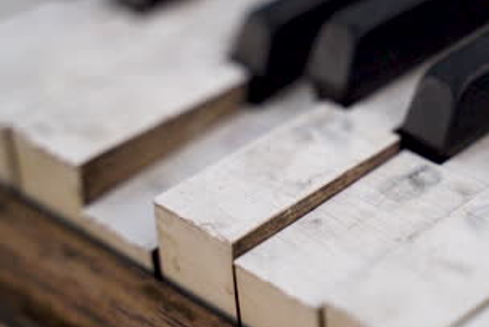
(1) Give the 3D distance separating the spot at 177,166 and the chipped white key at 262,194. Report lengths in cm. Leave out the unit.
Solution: 4.5
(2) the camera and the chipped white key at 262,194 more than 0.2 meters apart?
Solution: yep
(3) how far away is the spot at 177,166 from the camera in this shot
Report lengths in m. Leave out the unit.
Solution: 0.413
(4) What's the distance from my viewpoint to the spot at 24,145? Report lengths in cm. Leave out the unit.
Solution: 41.1
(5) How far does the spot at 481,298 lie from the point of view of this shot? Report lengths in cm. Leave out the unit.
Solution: 33.8
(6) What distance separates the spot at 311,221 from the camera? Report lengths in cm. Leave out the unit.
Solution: 36.8
